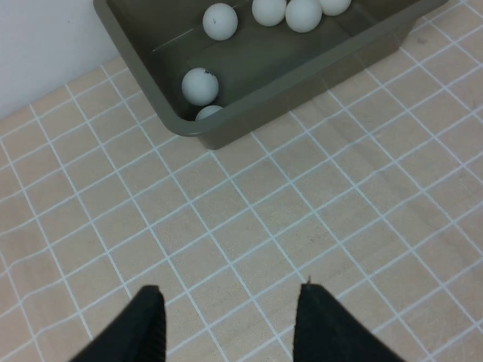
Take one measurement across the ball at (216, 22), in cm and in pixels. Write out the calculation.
Real size: about 3.9 cm
Endpoints: (202, 22), (237, 22)
Size in pixels = 237 - 202 = 35 px
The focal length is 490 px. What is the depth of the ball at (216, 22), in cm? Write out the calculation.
Distance = focal length * real size / size in pixels = 490 * 3.9 / 35 = 54.6 cm
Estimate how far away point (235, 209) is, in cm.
48.3
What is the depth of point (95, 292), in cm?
46.6
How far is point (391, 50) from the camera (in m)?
0.520
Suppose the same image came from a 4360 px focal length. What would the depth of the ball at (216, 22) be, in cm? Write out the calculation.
Distance = focal length * real size / size in pixels = 4360 * 3.9 / 35 = 485.8 cm
